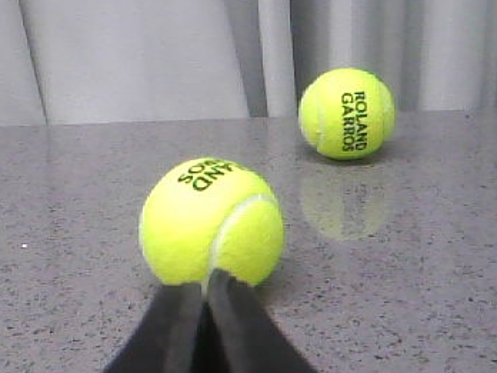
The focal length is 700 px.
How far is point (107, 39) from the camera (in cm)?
65.1
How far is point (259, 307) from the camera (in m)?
0.11
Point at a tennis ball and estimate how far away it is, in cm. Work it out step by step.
Position in the image: (212, 212)
Edges: (140, 220), (282, 222)
Size in pixels = sqrt((282 - 140)^2 + (222 - 220)^2) = 142 px
Real size: about 6.6 cm
Distance = focal length * real size / size in pixels = 700 * 6.6 / 142 = 32.5 cm
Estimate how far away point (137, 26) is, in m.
0.64
